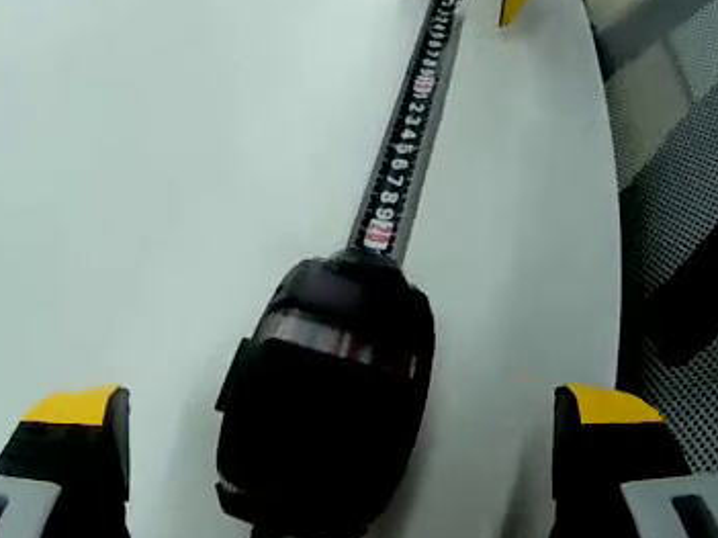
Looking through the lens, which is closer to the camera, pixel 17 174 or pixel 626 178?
pixel 17 174

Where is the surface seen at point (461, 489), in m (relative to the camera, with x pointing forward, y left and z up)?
(0.162, -0.042, -0.095)

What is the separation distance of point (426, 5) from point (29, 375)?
350 mm

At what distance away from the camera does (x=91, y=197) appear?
189mm

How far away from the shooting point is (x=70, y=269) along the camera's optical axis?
17.3 cm

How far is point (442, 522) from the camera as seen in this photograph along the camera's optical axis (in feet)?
0.512

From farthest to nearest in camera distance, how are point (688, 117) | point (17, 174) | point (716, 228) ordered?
point (688, 117)
point (17, 174)
point (716, 228)

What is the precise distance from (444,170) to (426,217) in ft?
0.106

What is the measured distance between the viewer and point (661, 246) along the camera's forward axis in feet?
0.732

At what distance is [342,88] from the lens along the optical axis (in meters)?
0.236

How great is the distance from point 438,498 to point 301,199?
15.0 centimetres

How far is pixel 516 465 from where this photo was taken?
0.555 ft

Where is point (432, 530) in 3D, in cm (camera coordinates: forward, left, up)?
(15.4, -3.0, -11.0)

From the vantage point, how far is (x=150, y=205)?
0.192 metres

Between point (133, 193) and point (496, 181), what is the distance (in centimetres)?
19.1

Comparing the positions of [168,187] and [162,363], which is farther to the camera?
[168,187]

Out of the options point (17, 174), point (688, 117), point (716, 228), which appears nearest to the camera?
point (716, 228)

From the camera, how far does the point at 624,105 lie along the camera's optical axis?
0.290 metres

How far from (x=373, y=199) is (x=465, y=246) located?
0.166 ft

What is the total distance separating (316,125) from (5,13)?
0.323m

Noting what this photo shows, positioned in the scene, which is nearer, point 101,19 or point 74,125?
point 74,125

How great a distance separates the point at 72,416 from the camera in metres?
0.085

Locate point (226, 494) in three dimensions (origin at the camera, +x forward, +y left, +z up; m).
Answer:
(0.090, 0.031, -0.055)
